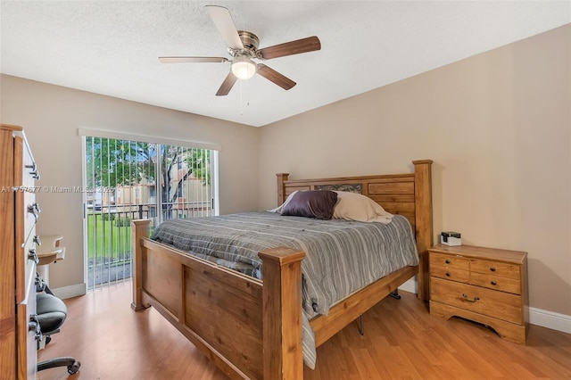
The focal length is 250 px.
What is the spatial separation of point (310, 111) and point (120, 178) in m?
2.85

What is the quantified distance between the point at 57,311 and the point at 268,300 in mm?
1364

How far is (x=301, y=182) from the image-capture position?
379 cm

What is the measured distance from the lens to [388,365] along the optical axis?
1.63 m

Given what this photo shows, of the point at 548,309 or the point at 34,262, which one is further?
the point at 548,309

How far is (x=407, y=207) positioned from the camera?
2.69 m

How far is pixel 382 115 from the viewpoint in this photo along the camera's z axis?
9.92 ft

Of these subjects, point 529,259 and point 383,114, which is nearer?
point 529,259

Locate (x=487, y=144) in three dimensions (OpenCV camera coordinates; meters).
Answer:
(1.88, -0.42, 2.29)

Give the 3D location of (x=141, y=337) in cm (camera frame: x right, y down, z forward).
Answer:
(-116, 119, 198)

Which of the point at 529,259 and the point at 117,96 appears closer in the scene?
the point at 529,259

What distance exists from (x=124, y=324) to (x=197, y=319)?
1.03m

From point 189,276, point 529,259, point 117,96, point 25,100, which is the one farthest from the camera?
point 117,96

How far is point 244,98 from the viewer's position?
329cm

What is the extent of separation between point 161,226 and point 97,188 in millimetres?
1393

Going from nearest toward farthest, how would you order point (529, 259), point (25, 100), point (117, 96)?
point (529, 259)
point (25, 100)
point (117, 96)

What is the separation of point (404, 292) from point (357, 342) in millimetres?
1242

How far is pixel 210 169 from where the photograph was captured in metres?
4.18

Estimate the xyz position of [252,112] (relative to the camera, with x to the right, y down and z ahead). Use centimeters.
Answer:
(-52, -122, 391)

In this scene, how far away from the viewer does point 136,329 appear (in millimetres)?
2100

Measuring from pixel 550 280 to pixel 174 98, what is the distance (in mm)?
4278

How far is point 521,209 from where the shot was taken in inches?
83.8

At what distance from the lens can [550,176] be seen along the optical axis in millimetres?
2004
